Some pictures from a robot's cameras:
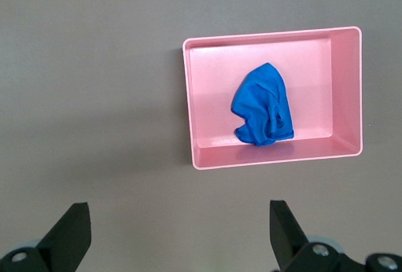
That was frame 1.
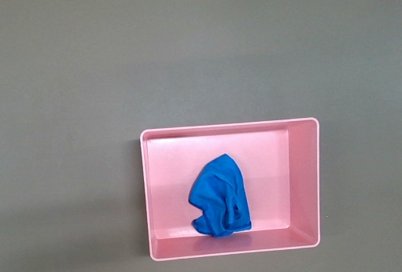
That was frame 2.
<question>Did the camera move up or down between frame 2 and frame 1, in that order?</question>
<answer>Down</answer>
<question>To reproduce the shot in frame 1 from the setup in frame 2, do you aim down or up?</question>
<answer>Down</answer>
